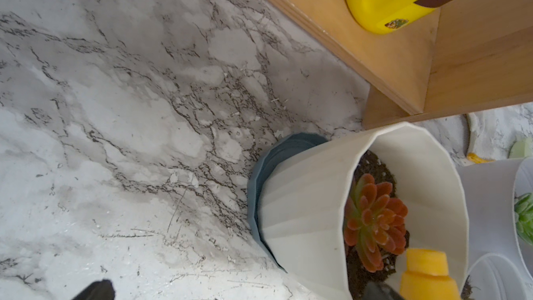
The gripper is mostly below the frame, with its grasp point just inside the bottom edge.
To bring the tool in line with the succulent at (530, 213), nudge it right.
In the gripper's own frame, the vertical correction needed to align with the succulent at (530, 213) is 11cm down.
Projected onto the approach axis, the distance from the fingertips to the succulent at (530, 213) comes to 17cm.
